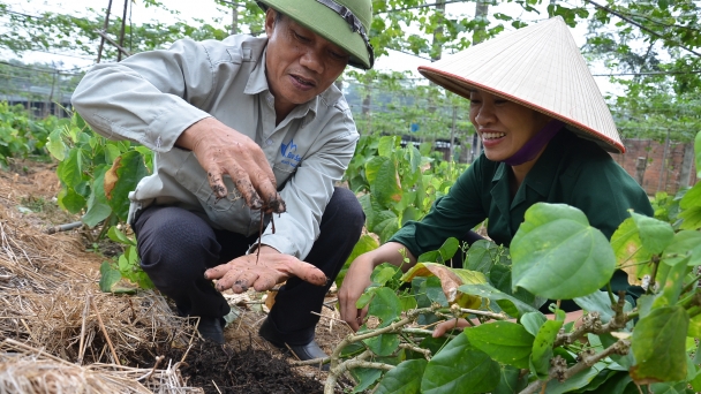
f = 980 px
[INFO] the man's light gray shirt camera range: 2.1 m
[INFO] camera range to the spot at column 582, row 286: 1.2 m
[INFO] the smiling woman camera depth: 1.9 m
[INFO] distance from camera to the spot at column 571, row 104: 1.7 m
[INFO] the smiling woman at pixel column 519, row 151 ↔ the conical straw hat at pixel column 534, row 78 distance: 0.2 m
